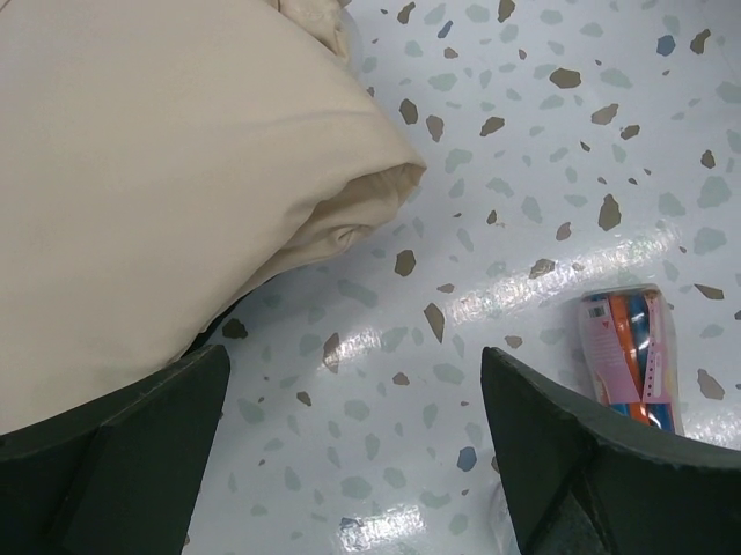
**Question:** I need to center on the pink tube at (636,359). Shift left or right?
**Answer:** right

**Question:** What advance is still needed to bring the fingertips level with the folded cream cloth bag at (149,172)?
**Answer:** 0.076 m

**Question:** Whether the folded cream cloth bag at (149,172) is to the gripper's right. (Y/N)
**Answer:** N

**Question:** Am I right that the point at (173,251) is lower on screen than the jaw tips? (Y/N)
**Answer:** N

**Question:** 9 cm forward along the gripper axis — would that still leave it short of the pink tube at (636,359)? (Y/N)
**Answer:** N

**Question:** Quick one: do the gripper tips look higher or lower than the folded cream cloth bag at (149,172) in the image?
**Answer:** lower

